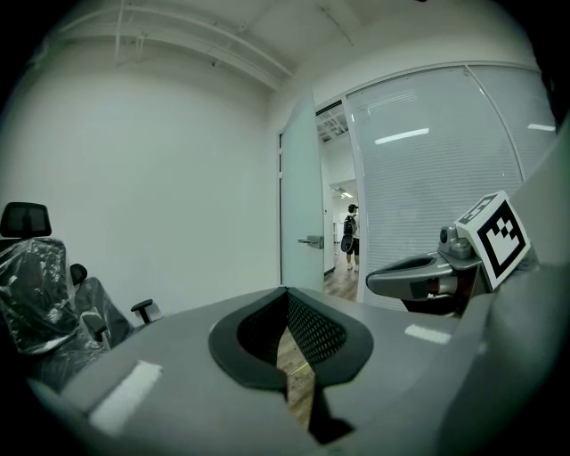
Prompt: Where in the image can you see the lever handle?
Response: 312,240

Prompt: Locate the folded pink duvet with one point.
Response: I don't see the folded pink duvet anywhere in the frame.

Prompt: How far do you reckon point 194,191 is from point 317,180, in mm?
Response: 1045 millimeters

